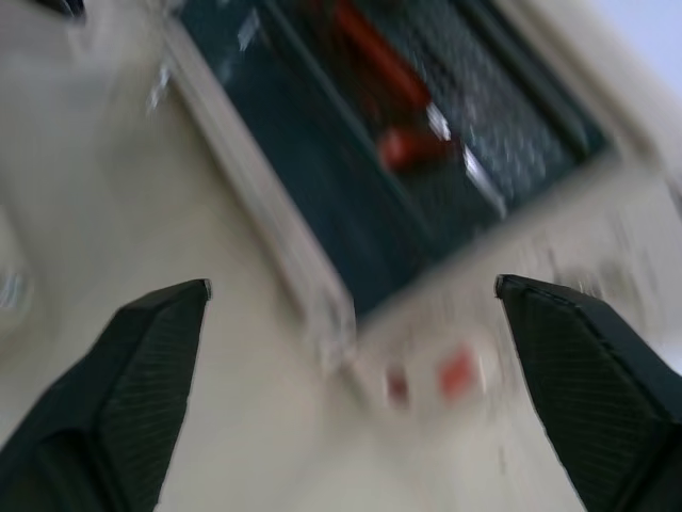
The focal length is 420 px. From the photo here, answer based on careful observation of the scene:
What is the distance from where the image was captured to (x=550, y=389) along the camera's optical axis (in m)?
0.08

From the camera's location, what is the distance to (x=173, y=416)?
0.08m

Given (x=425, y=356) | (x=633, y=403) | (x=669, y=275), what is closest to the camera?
(x=633, y=403)

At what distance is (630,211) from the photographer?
14.3cm

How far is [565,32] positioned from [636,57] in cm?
2.5

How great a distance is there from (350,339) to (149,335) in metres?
0.17

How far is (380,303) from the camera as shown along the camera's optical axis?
0.22 metres

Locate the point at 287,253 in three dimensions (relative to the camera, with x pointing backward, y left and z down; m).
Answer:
(-0.243, 0.028, -0.002)

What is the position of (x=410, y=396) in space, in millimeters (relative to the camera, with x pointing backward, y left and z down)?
(-214, -38, 71)

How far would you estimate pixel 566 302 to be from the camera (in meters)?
0.08

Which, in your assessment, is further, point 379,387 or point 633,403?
point 379,387

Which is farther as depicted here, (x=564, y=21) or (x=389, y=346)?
(x=389, y=346)

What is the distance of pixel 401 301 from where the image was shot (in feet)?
0.71

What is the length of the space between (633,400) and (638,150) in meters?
0.11

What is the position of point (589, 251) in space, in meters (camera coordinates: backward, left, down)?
(-0.153, -0.094, -0.002)

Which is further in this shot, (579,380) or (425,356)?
(425,356)

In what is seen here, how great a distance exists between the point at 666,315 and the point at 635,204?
3.9 centimetres

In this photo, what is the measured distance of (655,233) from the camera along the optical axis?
140mm

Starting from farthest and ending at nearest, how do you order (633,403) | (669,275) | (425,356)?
(425,356), (669,275), (633,403)

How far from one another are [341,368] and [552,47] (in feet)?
0.61

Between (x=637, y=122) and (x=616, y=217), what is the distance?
0.105 feet

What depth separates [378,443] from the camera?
23.0cm

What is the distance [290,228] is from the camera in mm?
240
